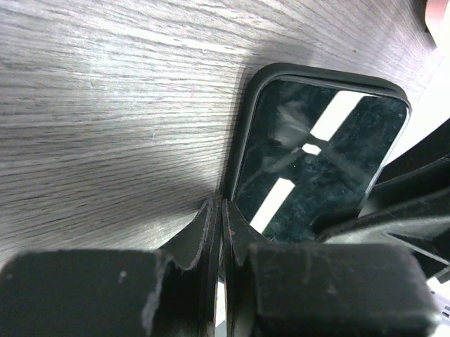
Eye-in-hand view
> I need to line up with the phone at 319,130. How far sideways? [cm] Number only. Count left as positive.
-4.9
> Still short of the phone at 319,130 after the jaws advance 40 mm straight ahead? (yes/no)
No
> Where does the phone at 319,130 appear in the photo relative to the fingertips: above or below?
Above
